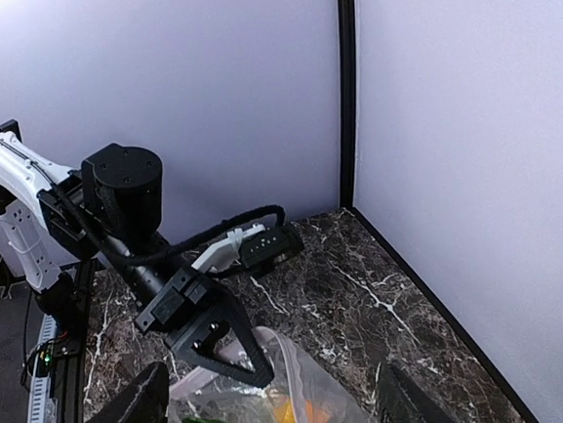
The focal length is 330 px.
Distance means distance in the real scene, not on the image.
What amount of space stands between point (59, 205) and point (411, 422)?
12.84 inches

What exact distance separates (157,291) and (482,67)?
0.519 meters

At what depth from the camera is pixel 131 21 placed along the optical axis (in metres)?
0.562

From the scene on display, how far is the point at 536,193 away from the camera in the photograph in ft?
1.245

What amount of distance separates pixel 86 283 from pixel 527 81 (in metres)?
0.968

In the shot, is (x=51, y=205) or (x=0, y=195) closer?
(x=51, y=205)

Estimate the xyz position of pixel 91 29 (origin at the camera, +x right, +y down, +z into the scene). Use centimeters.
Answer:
(-38.7, -37.3, 53.8)

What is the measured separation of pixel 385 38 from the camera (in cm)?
61.1

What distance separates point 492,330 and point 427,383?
154mm

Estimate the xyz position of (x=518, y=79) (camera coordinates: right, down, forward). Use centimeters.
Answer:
(32.9, -18.2, 35.9)

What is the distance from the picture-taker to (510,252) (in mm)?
443

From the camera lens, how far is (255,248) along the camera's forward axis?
27.3 cm

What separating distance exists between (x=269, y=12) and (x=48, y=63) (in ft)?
1.622

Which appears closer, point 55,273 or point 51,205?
point 51,205

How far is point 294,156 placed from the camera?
86.0cm

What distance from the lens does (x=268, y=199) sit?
901mm

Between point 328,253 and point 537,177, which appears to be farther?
point 328,253

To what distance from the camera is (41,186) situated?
0.290 meters

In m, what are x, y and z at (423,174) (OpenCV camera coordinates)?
(0.284, -0.074, 0.623)

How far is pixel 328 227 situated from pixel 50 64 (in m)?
0.767

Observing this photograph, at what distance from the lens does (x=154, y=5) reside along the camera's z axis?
56.1cm

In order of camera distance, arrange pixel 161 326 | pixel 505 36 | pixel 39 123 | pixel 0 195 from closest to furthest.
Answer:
pixel 161 326, pixel 505 36, pixel 0 195, pixel 39 123

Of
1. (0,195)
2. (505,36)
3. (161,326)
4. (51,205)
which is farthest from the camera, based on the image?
(0,195)
